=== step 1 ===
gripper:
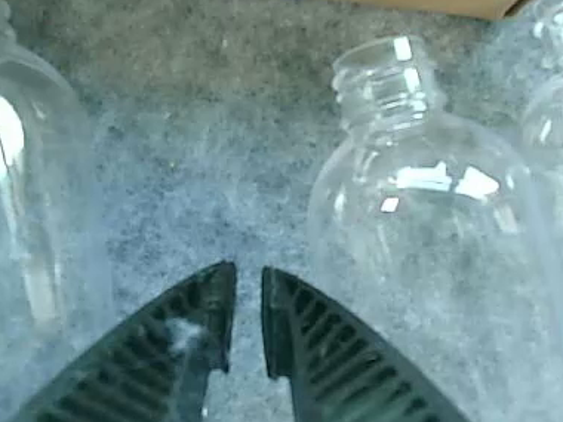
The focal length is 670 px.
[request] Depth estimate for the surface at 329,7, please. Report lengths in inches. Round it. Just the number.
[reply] 6
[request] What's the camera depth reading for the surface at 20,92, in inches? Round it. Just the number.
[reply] 6
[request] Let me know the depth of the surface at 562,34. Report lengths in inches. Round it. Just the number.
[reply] 6
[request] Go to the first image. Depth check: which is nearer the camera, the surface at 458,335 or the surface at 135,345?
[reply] surface at 135,345
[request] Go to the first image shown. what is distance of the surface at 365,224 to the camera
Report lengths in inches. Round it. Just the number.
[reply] 6
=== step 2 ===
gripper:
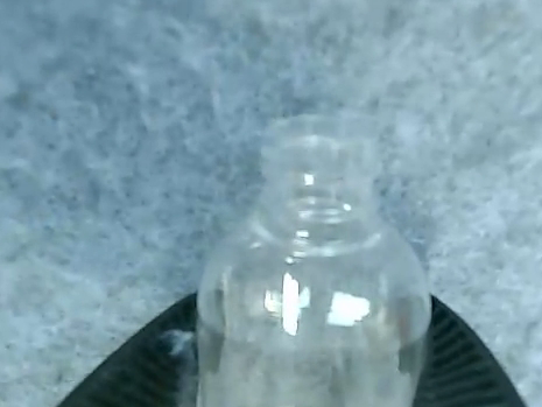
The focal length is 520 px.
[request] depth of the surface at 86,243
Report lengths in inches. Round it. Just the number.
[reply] 5
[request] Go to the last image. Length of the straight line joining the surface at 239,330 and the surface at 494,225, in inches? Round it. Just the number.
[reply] 2
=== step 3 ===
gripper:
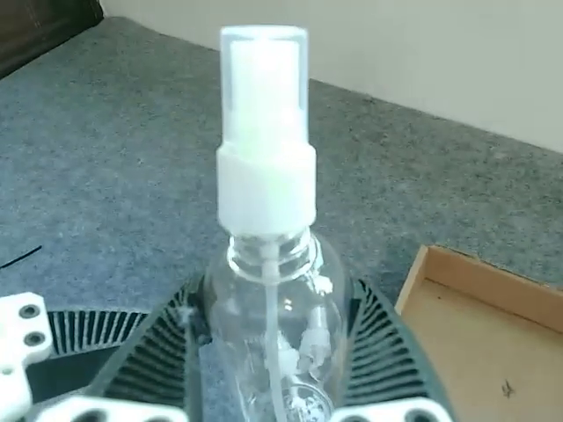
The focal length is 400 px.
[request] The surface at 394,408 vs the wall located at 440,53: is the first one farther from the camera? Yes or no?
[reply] no
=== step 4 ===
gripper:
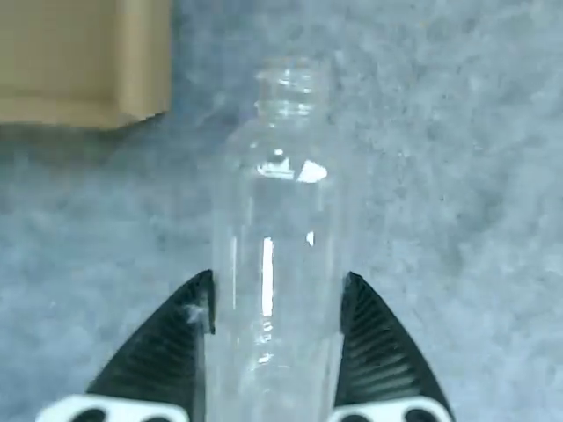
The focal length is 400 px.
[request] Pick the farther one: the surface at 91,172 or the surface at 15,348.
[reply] surface at 15,348
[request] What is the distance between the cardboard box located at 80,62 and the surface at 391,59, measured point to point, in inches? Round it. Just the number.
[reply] 5
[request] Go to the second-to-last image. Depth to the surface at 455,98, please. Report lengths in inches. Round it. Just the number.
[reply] 16
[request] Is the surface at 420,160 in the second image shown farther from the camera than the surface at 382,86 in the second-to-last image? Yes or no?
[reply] no
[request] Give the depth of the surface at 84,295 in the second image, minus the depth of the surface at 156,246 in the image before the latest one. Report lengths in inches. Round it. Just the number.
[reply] -9
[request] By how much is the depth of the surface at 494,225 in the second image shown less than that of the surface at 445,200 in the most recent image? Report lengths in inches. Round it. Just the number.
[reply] 2
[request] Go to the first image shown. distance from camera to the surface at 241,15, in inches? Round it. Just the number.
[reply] 6
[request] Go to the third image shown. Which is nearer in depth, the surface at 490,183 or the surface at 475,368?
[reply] surface at 475,368
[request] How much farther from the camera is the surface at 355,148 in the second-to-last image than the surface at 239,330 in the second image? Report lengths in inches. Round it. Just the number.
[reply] 12
